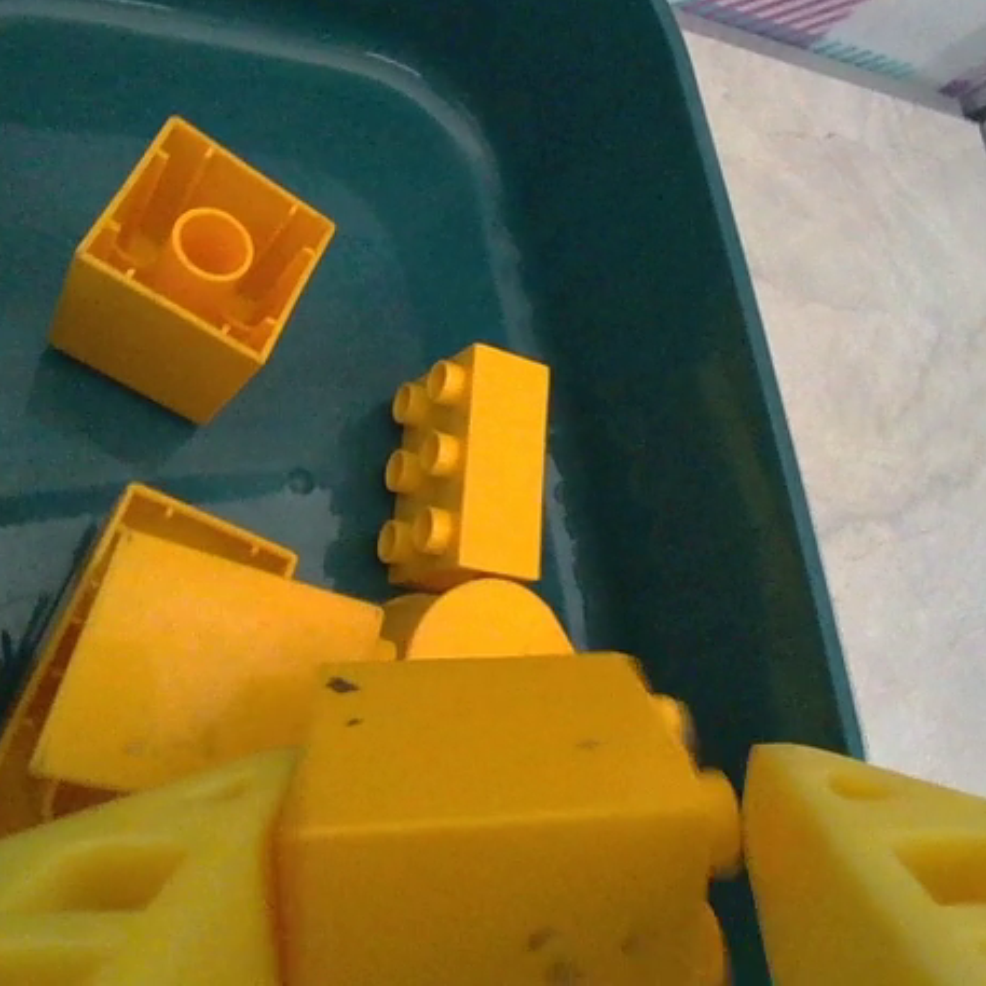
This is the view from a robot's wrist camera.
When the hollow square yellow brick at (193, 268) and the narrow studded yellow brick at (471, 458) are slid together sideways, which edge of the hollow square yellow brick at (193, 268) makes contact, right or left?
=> Right.
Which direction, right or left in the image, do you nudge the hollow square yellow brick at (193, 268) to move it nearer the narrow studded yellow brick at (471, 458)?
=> Right.
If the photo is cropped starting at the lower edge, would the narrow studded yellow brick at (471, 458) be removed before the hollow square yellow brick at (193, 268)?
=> Yes.
